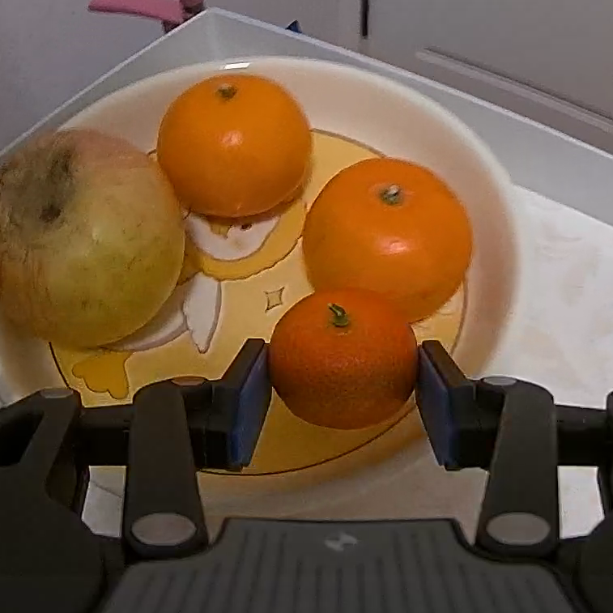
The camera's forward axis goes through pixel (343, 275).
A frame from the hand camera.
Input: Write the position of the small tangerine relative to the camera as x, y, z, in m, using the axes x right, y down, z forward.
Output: 0.001, 0.029, 0.122
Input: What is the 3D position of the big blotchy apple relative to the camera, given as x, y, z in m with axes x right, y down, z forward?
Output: -0.072, 0.006, 0.159
